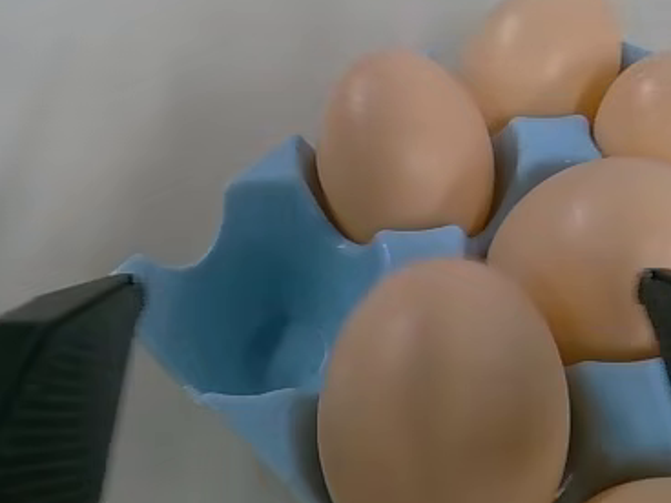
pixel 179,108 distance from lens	0.20 m.
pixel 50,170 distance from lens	0.19 m.
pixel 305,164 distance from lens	0.16 m.
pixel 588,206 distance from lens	0.13 m.
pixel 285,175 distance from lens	0.15 m.
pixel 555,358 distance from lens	0.11 m.
